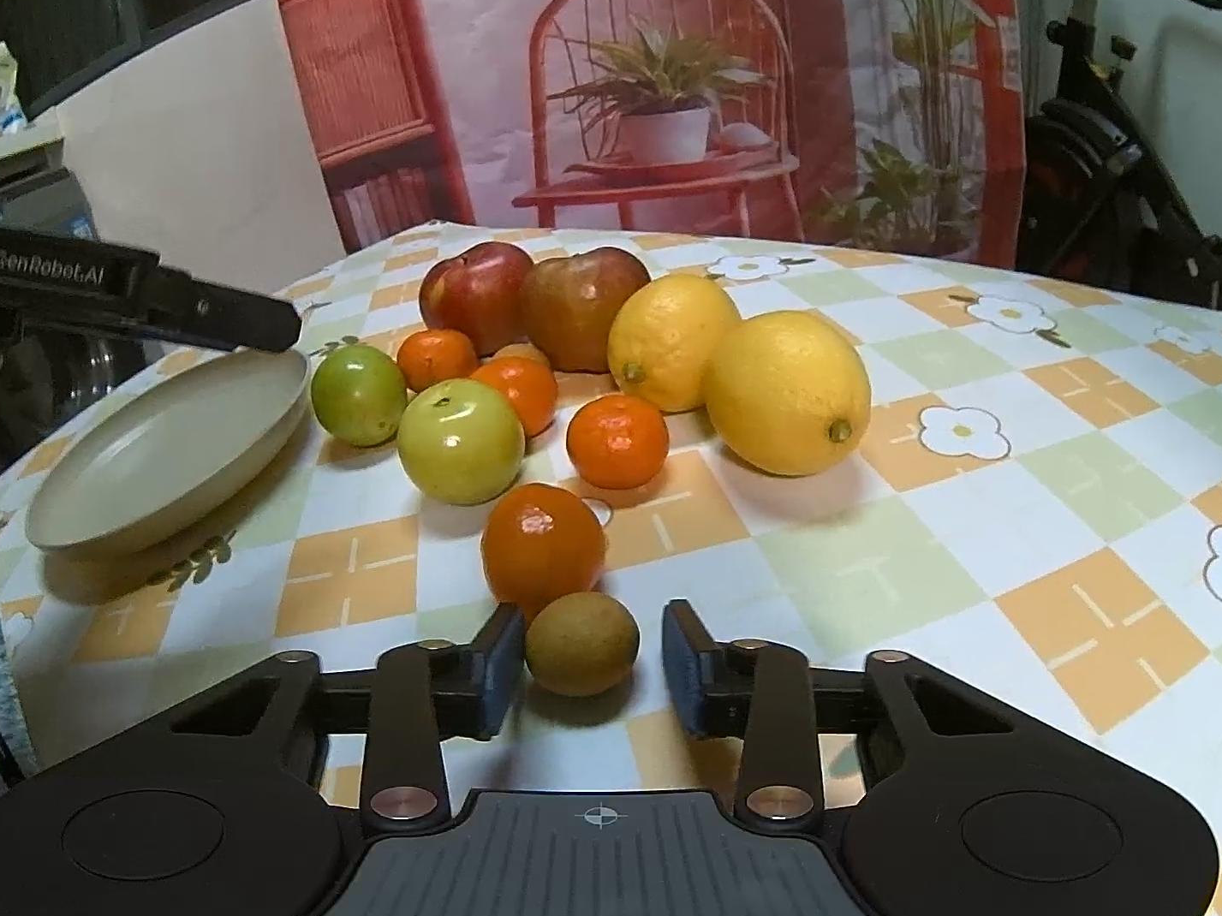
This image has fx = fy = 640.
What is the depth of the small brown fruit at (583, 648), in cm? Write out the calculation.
Real span: about 2.6 cm
Endpoints: (583, 591), (583, 697)
Apparent span = 697 - 591 = 106 px
Distance from the camera = focal length * real span / apparent span = 640 * 2.6 / 106 = 15.7 cm
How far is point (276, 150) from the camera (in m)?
1.036
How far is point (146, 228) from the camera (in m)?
1.059
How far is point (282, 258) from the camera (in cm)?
115.8
